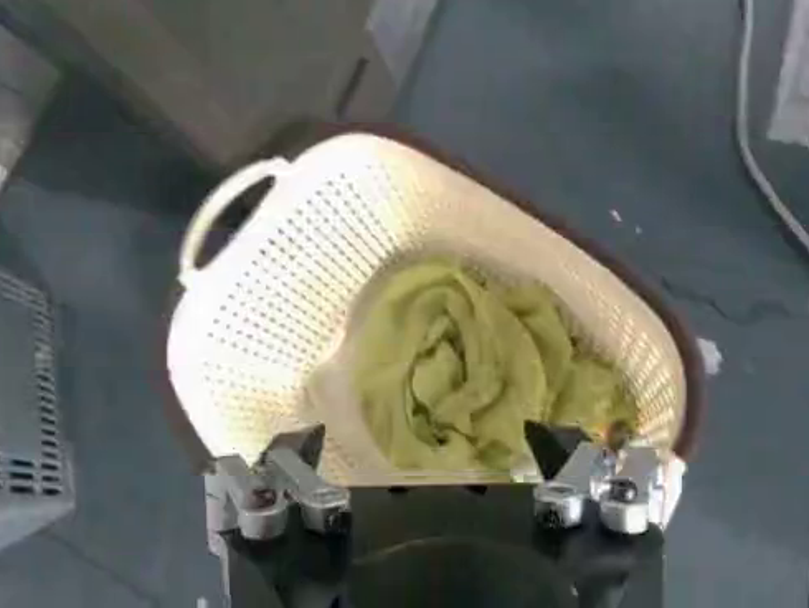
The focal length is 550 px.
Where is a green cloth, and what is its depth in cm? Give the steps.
Pixel: (476, 365)
Edge pixels: (361, 402), (566, 329)
Size in the image = sqrt((566 - 361)^2 + (402 - 329)^2) = 218 px
Actual size: about 22.7 cm
Depth = focal length * actual size / size in the image = 550 * 22.7 / 218 = 57.3 cm
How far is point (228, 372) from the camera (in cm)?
52.9
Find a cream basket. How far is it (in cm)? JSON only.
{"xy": [365, 205], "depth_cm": 55.1}
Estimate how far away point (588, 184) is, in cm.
62.0
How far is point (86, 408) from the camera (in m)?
0.717
